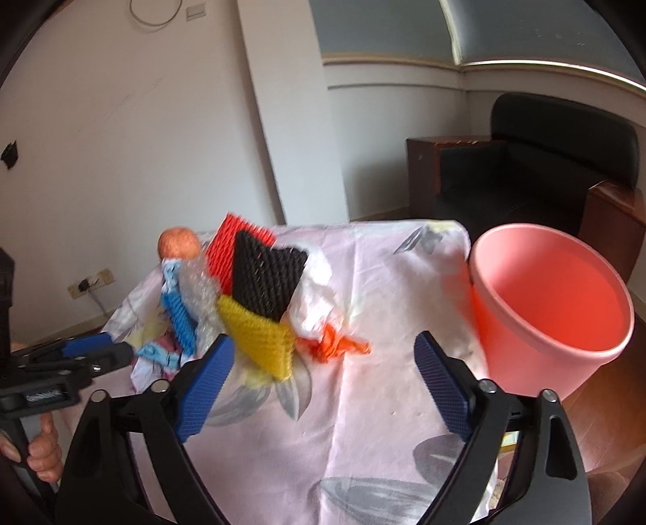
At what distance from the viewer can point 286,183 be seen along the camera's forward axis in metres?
0.955

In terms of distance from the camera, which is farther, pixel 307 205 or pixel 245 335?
pixel 307 205

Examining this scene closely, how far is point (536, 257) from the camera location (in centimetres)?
25.4

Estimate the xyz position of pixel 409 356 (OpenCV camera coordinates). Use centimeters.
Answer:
(7.2, 7.6, 19.2)

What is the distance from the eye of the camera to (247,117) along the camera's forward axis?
862mm

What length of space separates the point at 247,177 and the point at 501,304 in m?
1.050

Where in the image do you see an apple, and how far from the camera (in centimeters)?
[178, 242], 35.2 centimeters

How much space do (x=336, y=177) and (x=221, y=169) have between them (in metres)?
0.495

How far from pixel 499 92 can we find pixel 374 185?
39.35 inches

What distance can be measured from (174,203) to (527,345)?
47.83 inches

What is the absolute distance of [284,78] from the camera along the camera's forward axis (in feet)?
2.390

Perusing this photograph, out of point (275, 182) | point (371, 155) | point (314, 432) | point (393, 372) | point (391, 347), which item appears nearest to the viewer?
point (314, 432)

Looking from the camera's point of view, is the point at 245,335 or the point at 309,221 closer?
the point at 245,335

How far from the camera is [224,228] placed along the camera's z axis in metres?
0.271

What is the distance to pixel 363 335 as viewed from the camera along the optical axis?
8.77 inches

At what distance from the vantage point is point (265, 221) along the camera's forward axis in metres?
1.124

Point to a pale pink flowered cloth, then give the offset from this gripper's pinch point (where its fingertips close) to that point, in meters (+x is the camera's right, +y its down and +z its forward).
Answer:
(363,404), offset (0.029, 0.067, 0.035)

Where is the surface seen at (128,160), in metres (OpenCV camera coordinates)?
(-0.870, -0.469, 0.771)

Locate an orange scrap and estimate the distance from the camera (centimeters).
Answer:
(335,343), 18.6 centimeters

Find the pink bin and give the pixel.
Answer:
(549, 311)

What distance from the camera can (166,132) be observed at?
2.568 feet
